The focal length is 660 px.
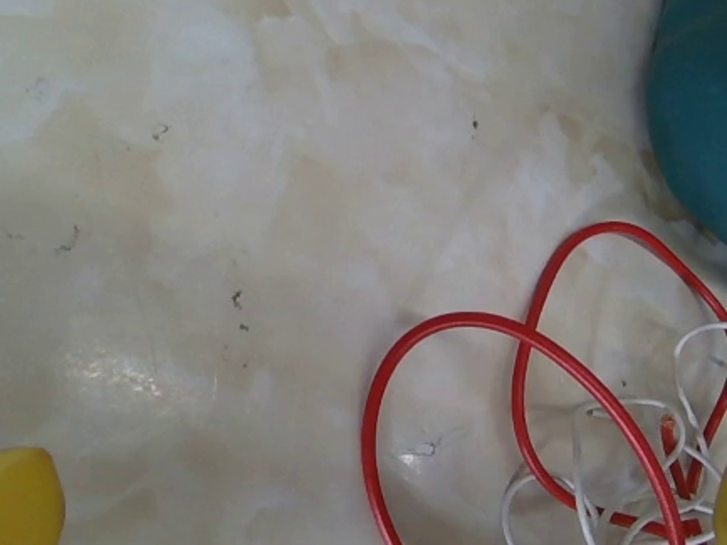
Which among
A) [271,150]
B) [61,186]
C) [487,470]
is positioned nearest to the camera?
[61,186]

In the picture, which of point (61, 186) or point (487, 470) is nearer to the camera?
point (61, 186)

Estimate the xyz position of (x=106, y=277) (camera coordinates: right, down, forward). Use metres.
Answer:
(-0.048, 0.001, 0.126)

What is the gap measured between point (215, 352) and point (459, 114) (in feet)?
0.286

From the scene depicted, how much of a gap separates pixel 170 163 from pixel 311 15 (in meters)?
0.050

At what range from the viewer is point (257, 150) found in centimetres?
14.3

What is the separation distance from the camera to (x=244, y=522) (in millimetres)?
135

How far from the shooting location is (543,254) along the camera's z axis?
0.595 ft

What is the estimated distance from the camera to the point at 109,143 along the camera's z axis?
0.419 feet

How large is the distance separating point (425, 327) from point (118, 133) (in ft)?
0.261

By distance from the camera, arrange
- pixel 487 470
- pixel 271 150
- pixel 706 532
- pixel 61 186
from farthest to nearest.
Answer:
pixel 706 532
pixel 487 470
pixel 271 150
pixel 61 186

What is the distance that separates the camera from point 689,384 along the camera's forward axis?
0.208 m

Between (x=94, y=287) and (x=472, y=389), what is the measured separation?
0.091 meters

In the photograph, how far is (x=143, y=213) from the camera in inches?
5.11

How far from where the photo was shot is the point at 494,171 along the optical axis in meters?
0.175

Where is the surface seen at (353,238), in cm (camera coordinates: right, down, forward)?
(-0.2, -0.8, 15.2)

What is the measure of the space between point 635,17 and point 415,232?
11.9 centimetres

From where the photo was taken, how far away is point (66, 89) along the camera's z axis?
0.125 meters

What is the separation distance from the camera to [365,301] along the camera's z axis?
15.2 cm

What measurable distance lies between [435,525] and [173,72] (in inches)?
4.61

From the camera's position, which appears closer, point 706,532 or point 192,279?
point 192,279

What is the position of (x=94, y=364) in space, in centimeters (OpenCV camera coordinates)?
(-4.9, 1.7, 12.3)
